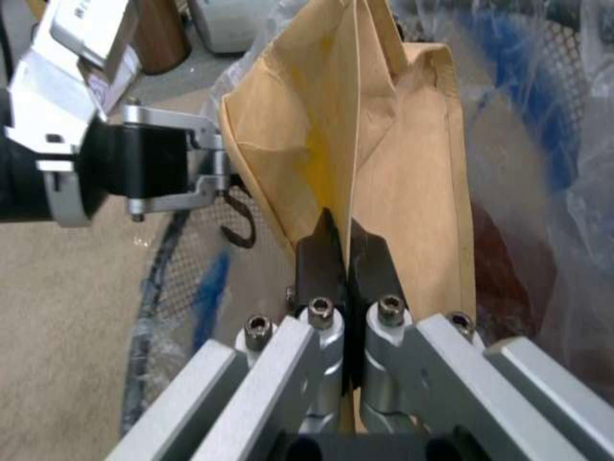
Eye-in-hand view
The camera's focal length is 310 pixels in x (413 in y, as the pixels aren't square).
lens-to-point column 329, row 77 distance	135 millimetres
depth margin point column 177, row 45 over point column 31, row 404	662 millimetres
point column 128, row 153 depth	147 millimetres
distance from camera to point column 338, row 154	131 millimetres
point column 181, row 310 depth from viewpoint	186 millimetres
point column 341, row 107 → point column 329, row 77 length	14 millimetres
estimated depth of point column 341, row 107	128 millimetres
